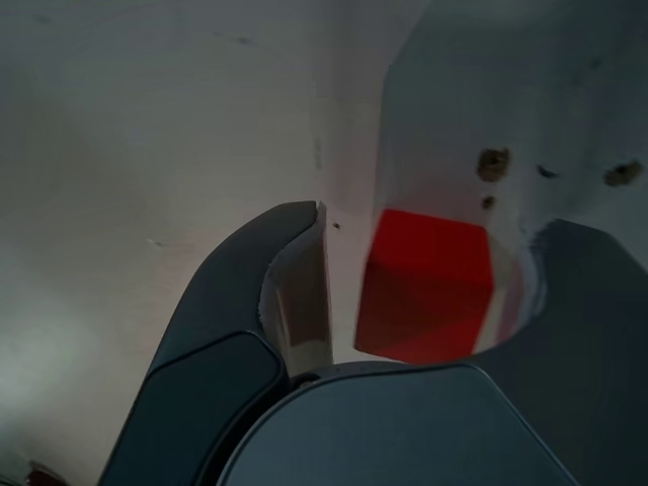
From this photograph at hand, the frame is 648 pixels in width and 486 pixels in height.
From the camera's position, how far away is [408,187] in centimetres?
14.9

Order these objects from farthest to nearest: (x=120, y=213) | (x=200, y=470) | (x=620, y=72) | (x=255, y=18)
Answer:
(x=120, y=213) → (x=255, y=18) → (x=620, y=72) → (x=200, y=470)

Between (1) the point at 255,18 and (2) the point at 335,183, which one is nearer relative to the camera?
(1) the point at 255,18

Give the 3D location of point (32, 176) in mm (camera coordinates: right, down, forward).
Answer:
(-151, -35, 205)

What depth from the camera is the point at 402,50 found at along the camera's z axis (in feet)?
0.419

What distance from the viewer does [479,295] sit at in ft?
0.374

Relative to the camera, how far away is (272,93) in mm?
148

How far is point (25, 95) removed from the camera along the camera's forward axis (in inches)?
7.11

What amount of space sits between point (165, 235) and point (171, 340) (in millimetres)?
137

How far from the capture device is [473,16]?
11.7cm

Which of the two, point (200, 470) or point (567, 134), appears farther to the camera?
point (567, 134)

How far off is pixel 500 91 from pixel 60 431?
1.430 ft

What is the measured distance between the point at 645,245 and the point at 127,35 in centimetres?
20.4

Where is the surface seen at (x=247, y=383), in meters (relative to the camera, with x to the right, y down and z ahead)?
(-0.012, 0.023, 0.064)

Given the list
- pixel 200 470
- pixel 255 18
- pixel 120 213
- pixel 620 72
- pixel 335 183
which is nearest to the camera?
pixel 200 470

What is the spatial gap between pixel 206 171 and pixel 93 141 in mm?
58

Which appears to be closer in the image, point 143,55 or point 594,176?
point 594,176

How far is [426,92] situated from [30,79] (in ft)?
0.565

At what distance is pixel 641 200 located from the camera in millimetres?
128

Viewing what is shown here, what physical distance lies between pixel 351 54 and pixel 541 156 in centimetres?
7.2

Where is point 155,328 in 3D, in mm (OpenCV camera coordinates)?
(-100, 52, 239)

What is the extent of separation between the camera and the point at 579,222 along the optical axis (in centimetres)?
13.7

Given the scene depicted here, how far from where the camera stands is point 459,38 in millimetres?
121
